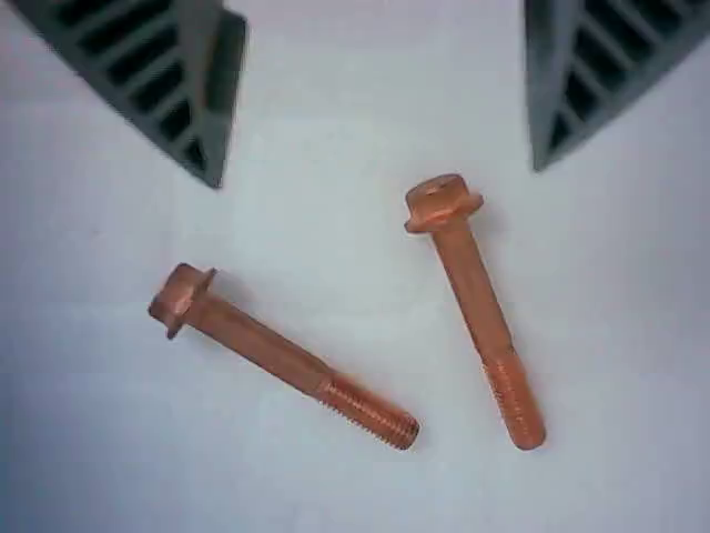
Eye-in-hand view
- measured distance the point at x=555, y=483 to the bolts at x=285, y=356: 151 mm.
- distance camera to the point at x=303, y=416: 260 mm.
- depth to the point at x=648, y=272: 273 mm.
- the bolts at x=285, y=356 z distance from camera: 247 mm.
